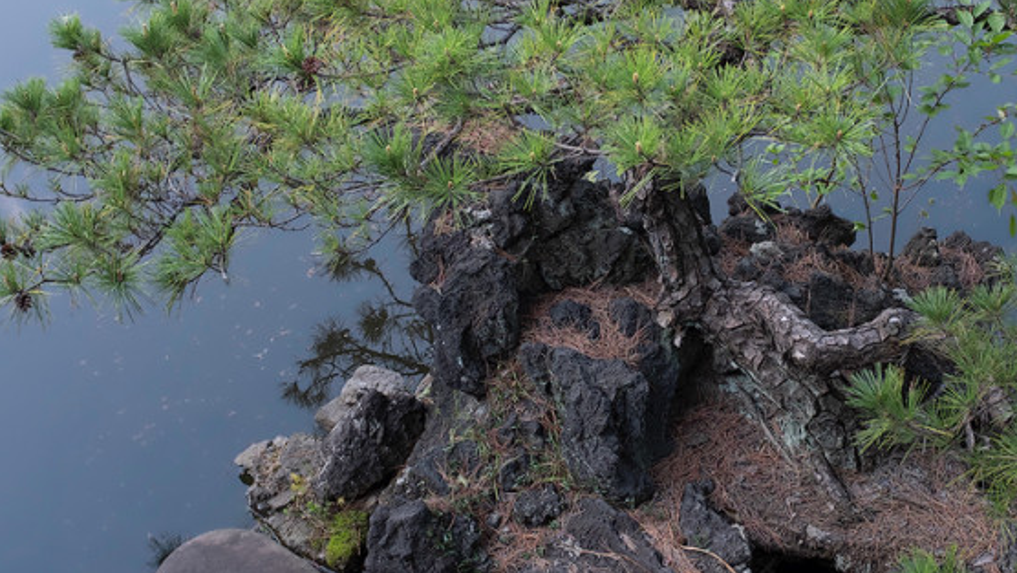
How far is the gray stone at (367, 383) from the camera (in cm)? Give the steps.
Opposite edges: (315, 417), (408, 380)
Physical size: about 36.9 cm
Size in pixels = sqrt((408 - 315)^2 + (417 - 380)^2) = 100 px
Focal length: about 1270 px
Depth = focal length * physical size / size in pixels = 1270 * 36.9 / 100 = 468.6 cm
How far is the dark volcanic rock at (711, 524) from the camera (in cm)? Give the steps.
Opposite edges: (686, 484), (744, 567)
Physical size: about 26.9 cm
Size in pixels = sqrt((744 - 686)^2 + (567 - 484)^2) = 101 px
Depth = focal length * physical size / size in pixels = 1270 * 26.9 / 101 = 338.2 cm
